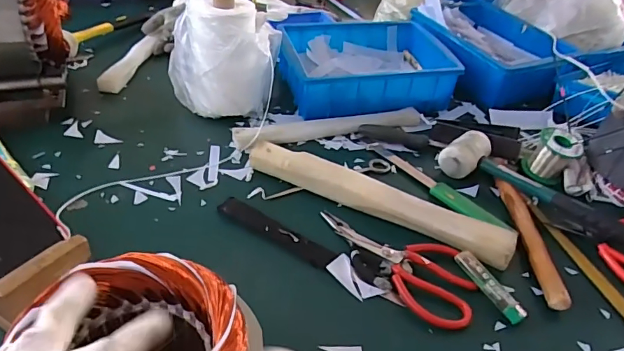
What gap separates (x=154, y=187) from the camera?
1.848ft

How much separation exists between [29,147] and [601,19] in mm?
908

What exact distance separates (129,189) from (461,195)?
41.9 centimetres

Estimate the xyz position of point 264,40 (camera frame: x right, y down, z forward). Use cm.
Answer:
(-6.7, -19.0, 63.3)

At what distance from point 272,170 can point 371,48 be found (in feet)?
1.280

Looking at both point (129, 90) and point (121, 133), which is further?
point (129, 90)

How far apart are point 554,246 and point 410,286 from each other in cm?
19.1

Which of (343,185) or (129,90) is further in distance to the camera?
(129,90)

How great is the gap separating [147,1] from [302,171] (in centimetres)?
76.8

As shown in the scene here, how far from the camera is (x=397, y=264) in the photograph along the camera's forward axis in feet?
1.576

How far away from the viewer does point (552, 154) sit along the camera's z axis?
0.602 m

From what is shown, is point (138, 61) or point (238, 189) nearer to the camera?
point (238, 189)

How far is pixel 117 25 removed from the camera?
2.976 ft

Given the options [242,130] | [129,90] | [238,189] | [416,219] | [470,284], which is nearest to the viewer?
[470,284]

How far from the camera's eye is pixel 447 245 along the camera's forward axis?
0.504 metres

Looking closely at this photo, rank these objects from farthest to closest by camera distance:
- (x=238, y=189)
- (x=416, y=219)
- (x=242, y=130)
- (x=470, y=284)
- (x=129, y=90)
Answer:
(x=129, y=90)
(x=242, y=130)
(x=238, y=189)
(x=416, y=219)
(x=470, y=284)

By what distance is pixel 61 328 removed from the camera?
0.228 meters

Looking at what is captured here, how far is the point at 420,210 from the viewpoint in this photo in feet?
1.719

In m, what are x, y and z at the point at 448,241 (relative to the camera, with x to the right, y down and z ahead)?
(0.153, 0.074, 0.504)

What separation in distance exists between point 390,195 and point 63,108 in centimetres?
49.2

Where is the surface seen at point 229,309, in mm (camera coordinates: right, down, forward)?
(-48, 79, 265)

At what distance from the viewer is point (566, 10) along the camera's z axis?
78.8 centimetres

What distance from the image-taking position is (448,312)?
452 mm
